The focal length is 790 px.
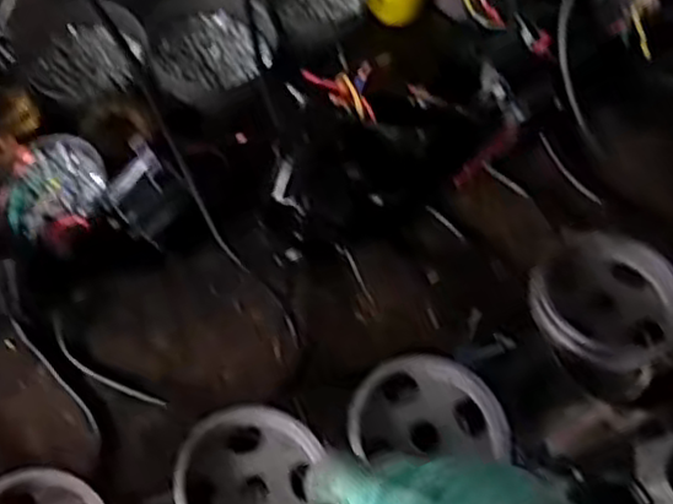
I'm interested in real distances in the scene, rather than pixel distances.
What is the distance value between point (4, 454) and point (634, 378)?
46.7 cm

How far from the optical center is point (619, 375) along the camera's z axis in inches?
21.43

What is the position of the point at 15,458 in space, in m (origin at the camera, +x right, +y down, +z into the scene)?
(-0.263, 0.168, 0.617)

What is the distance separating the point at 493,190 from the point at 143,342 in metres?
0.358

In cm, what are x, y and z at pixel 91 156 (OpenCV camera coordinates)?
(-23.6, -9.1, 71.9)

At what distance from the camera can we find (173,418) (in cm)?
65.3

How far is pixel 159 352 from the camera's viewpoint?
68.2 centimetres

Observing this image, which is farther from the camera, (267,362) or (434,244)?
(434,244)

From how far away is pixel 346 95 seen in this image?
2.326ft

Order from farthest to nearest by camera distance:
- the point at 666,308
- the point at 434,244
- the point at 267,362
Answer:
the point at 434,244 → the point at 267,362 → the point at 666,308

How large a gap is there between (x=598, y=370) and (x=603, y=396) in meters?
0.018

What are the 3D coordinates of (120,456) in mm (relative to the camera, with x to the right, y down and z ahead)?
(-179, 167, 634)

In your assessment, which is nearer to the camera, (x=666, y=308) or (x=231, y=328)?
(x=666, y=308)

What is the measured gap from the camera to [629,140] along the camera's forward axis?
812mm

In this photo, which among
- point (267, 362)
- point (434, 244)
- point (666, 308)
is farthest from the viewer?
point (434, 244)

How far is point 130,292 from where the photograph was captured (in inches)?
28.04

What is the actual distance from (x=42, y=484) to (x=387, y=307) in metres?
0.350

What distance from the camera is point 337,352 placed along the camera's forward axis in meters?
0.690

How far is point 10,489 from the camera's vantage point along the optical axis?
0.443 m

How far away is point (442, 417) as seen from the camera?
506 millimetres

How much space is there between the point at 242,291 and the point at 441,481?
0.379 meters

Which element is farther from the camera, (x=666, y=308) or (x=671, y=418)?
(x=671, y=418)

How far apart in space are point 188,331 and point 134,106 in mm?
229
